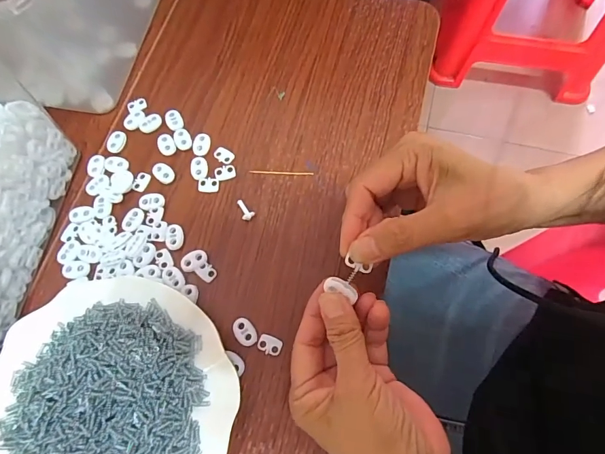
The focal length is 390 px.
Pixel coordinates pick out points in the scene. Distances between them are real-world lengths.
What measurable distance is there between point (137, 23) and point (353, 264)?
37.0 centimetres

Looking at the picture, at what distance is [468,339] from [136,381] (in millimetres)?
322

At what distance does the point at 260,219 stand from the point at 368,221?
0.126 meters

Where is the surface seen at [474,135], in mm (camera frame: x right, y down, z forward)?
(417, -222, 936)

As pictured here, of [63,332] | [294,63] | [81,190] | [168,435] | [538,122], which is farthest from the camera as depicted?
[538,122]

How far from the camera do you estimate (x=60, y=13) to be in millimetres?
420

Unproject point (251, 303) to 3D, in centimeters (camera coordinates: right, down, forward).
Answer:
(-4.2, 6.2, 31.4)

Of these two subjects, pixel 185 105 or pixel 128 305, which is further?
pixel 185 105

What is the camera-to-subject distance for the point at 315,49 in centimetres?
39.7

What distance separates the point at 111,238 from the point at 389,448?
27.2 centimetres

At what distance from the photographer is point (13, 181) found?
29.8 centimetres

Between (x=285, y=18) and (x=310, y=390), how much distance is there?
36.9 centimetres

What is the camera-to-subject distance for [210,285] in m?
0.321

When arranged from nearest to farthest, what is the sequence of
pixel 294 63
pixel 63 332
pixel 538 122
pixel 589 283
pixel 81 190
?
pixel 63 332, pixel 81 190, pixel 294 63, pixel 589 283, pixel 538 122

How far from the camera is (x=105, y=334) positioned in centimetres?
28.7

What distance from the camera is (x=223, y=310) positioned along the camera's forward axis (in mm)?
313

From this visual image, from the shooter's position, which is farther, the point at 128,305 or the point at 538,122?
the point at 538,122

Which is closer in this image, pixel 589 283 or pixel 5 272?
pixel 5 272

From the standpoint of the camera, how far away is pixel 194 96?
15.34 inches

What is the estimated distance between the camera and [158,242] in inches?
13.24

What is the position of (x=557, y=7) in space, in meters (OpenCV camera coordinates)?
(0.702, -0.605, 1.059)

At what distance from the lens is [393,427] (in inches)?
7.78

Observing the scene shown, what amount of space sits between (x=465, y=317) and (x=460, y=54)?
0.760 m
